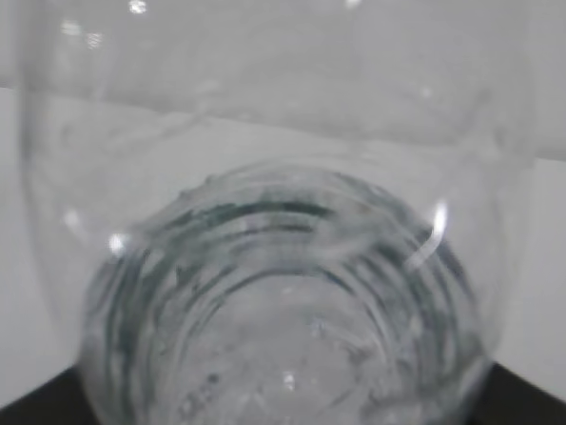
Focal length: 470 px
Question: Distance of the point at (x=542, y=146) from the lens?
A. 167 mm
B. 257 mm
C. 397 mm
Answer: C.

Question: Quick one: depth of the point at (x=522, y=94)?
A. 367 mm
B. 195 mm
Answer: A.

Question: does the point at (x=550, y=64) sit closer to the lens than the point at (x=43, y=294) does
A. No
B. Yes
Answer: A.

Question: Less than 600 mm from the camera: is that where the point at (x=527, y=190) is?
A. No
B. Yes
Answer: B.

